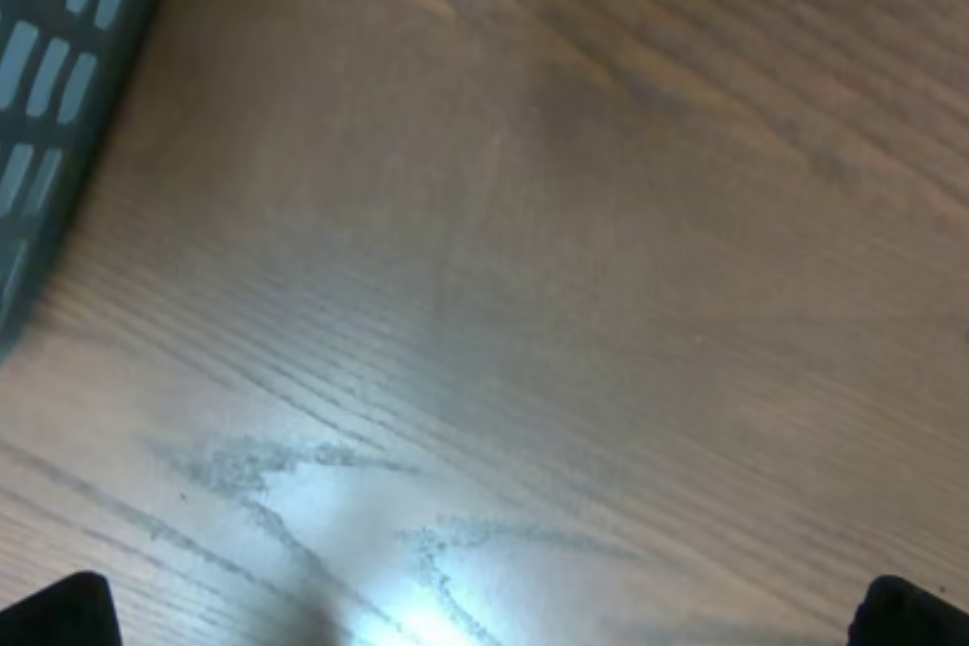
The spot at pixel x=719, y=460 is 0 mm above the table.
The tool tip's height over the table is 241 mm.
